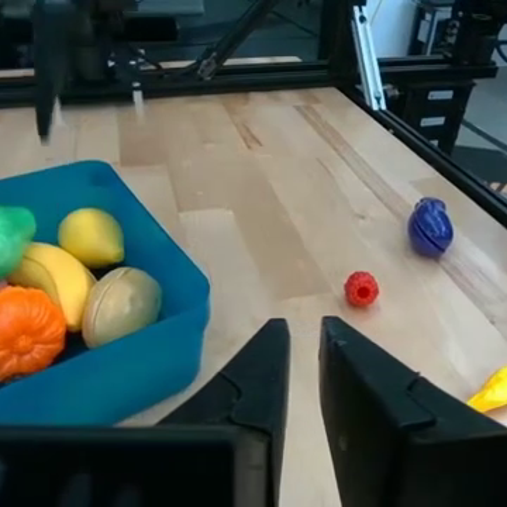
Which way in the image would the red strawberry at (361, 288) need to slide to cover the lemon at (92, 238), right or left?
left
If a hook dragged the banana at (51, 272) horizontally until it reached the nearer side edge of the picture, would it move left or right?
left
If a robot wrongly reported which side of the red strawberry at (361, 288) the banana is on, what did it report, left or right?
right
